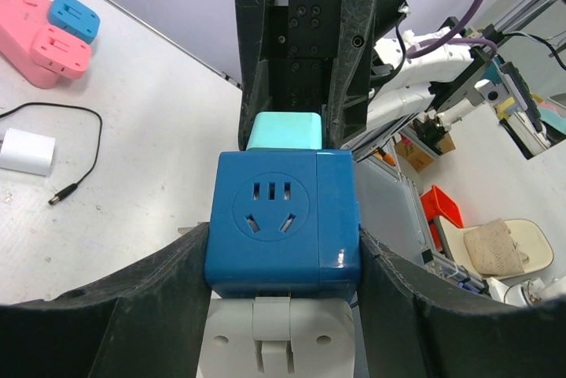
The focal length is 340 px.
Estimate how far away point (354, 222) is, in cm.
13.0
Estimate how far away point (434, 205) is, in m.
2.393
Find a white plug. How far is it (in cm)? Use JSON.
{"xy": [27, 147], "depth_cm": 34.8}
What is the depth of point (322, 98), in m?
0.260
